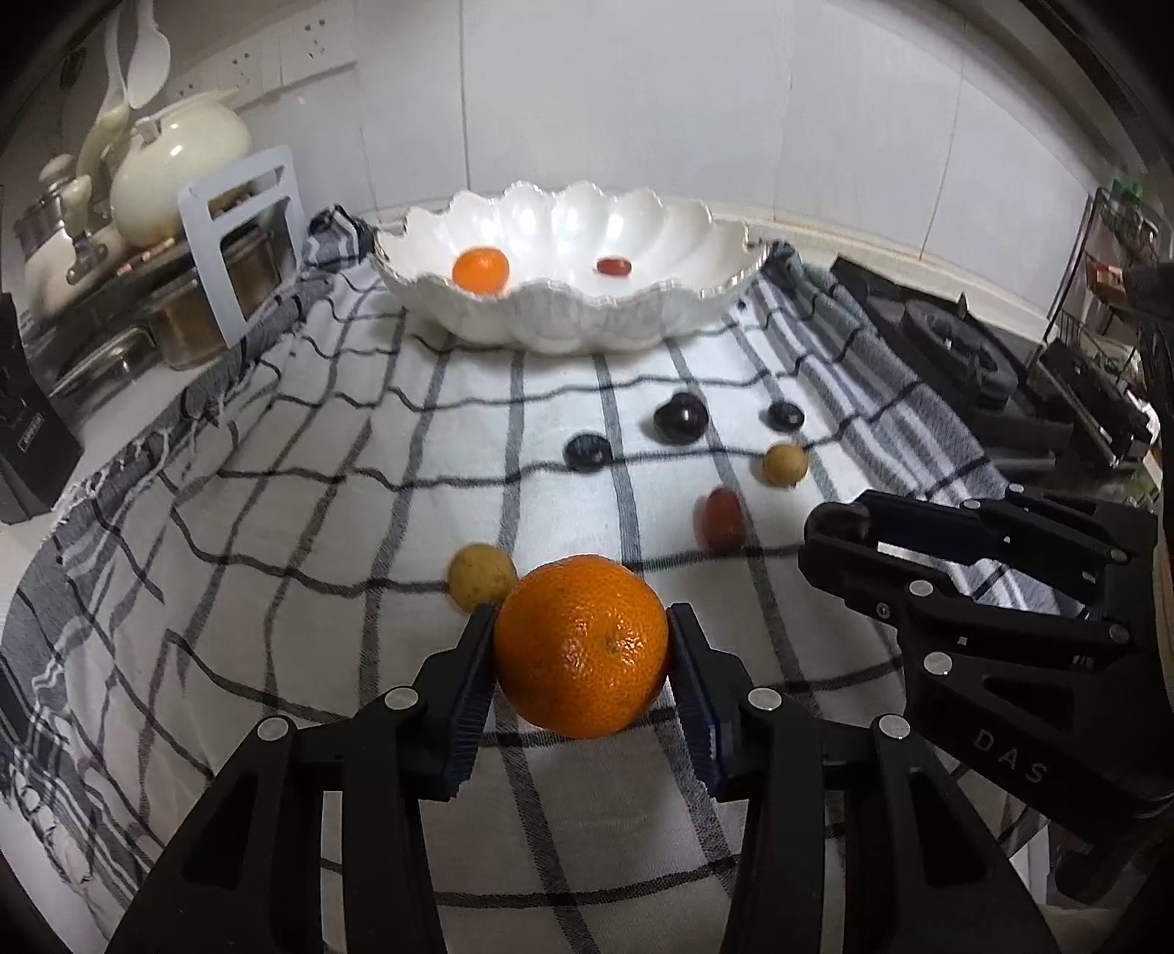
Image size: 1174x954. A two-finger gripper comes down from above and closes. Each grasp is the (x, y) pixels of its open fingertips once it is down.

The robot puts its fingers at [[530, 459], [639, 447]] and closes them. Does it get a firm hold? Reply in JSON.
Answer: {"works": true}

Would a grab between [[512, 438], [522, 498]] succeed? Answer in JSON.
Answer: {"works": false, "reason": "misses"}

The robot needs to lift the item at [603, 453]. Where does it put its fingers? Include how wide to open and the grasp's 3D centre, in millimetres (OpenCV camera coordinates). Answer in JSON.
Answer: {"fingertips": [[531, 459], [641, 453]], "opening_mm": 54, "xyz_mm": [2, -20, 219]}

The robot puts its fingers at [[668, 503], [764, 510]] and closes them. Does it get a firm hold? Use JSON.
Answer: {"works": true}

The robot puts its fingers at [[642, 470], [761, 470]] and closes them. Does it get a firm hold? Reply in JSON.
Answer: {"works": false, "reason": "misses"}

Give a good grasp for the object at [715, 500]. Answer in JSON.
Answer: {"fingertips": [[682, 520], [751, 520]]}

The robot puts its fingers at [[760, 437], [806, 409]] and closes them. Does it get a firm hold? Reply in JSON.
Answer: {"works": true}

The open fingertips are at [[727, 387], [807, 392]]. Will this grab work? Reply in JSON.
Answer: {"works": false, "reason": "misses"}

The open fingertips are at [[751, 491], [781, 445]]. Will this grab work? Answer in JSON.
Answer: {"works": true}

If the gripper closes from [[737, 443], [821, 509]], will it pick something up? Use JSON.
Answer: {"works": true}

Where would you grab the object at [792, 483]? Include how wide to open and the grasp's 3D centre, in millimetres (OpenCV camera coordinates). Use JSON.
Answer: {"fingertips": [[760, 442], [809, 507]], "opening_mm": 46, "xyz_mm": [103, -13, 213]}

